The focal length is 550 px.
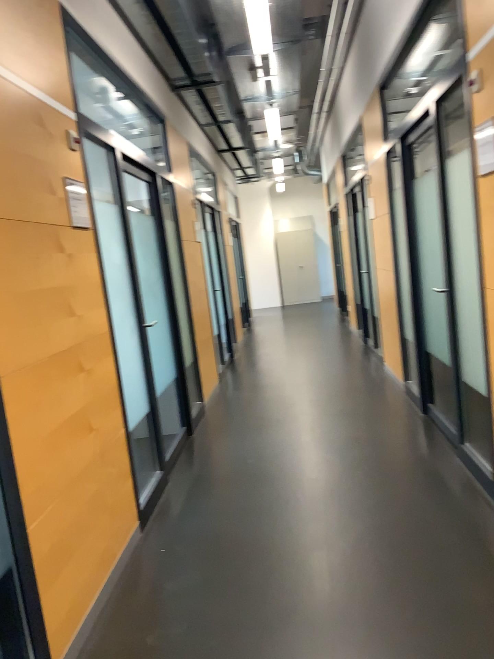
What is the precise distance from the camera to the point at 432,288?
373 centimetres

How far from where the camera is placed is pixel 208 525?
283cm

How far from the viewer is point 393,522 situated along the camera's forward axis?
2637 millimetres

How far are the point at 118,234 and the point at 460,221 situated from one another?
189 centimetres

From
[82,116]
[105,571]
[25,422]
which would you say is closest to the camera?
[25,422]

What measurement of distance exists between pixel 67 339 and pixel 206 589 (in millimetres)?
1178

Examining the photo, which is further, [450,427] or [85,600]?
[450,427]

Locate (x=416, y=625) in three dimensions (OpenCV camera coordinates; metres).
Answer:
(0.60, 1.05, 1.93)

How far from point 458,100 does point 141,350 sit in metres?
2.23

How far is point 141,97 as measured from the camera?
416cm

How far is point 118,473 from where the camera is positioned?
2637 mm

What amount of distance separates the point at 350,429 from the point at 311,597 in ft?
6.48

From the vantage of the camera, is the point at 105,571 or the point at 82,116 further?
the point at 82,116

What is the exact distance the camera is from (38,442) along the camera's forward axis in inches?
74.3

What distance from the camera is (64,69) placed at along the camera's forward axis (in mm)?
2508

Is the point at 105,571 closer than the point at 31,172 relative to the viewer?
No

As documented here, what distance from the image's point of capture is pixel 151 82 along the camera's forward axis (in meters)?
4.18

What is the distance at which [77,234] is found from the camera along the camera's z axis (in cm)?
243

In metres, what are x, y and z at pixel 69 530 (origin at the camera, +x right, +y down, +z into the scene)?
(-0.66, 0.75, 2.04)

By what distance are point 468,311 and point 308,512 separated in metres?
1.33

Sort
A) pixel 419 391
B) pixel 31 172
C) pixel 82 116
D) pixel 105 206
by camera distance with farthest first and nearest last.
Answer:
pixel 419 391 → pixel 105 206 → pixel 82 116 → pixel 31 172

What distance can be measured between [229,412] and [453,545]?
2.72m

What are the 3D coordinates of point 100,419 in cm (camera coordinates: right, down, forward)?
(-67, 42, 248)
